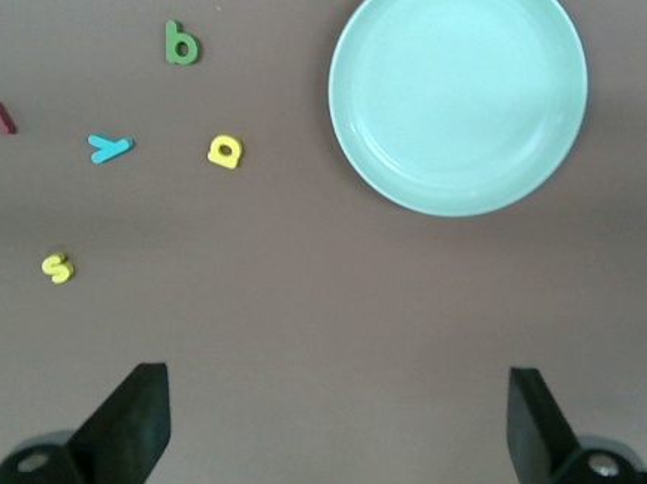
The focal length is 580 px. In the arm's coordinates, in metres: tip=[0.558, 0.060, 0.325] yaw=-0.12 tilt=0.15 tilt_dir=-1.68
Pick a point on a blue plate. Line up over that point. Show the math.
Blue plate: at (459, 76)
Going straight down, the gripper lands at: (363, 140)
Offset right in the picture: about 0.077 m
Offset up in the picture: about 0.049 m
Picture right, in the arm's axes = (cos(yaw), sin(yaw)) = (cos(-0.12), sin(-0.12)) = (0.993, -0.120)
Picture up, in the arm's axes = (-sin(yaw), cos(yaw)) = (0.120, 0.993)
Move = offset right * picture right + offset up * picture up = 0.077 * (0.993, -0.120) + 0.049 * (0.120, 0.993) = (0.082, 0.039) m
Goal = tip + move = (0.558, 0.060) + (0.082, 0.039) = (0.640, 0.099) m
Length of the move = sqrt(0.082^2 + 0.039^2) = 0.091 m
Lined up before moving (within 0.02 m)? 0.091 >= 0.02, so no
